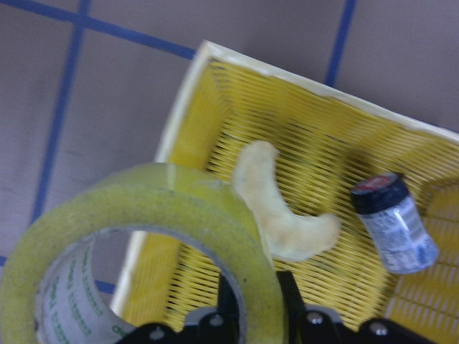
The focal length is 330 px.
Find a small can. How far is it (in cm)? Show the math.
Position in the image: (383, 202)
Edge pixels: (371, 178), (417, 271)
Size in the image = √((417 − 371)² + (271 − 178)²) = 104 px
Physical size ≈ 8.7 cm
Depth = focal length × physical size ÷ size in the image = 330 × 8.7 ÷ 104 = 27.6 cm
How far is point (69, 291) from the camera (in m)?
0.149
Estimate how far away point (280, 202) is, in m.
0.286
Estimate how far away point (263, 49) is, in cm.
30.9
